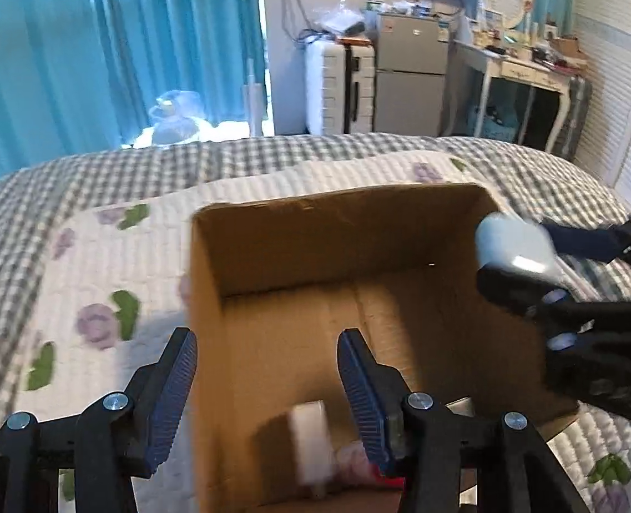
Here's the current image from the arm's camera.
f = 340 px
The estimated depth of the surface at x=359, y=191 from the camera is 22.0 centimetres.
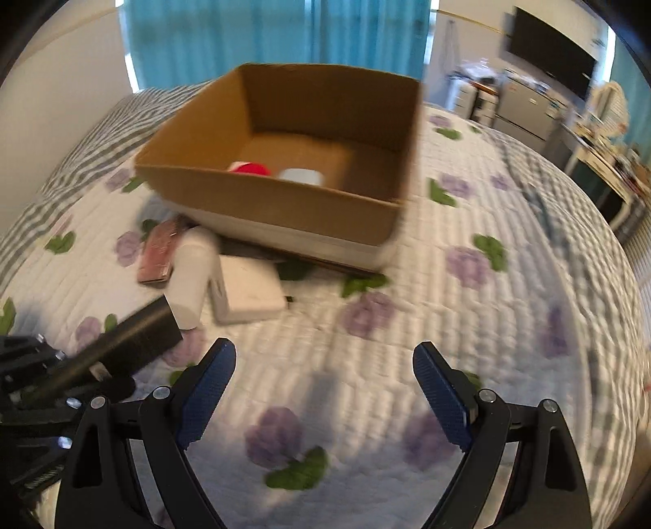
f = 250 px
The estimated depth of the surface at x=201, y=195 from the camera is 16.1 centimetres.
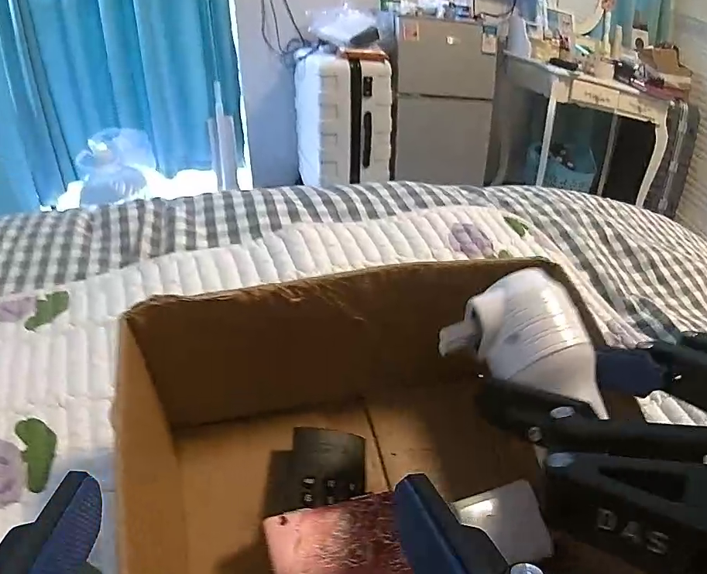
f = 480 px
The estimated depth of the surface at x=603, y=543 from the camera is 9.5 centimetres.
